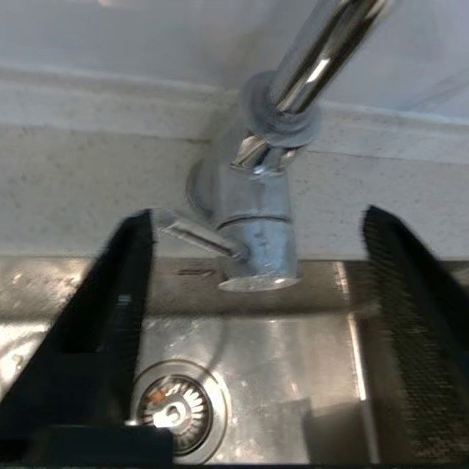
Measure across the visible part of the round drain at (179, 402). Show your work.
Real size ~ 12.1 cm
Endpoints: (147, 368), (219, 444)
Size in the image = sqrt((219 - 147)**2 + (444 - 368)**2) = 105 px
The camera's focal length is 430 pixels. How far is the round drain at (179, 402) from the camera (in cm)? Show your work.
Depth = focal length * real size / size in the image = 430 * 12.1 / 105 = 49.6 cm
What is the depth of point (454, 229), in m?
0.397
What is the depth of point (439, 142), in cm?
38.3
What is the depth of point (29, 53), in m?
0.248
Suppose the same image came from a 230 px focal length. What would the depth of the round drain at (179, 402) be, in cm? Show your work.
Depth = focal length * real size / size in the image = 230 * 12.1 / 105 = 26.5 cm
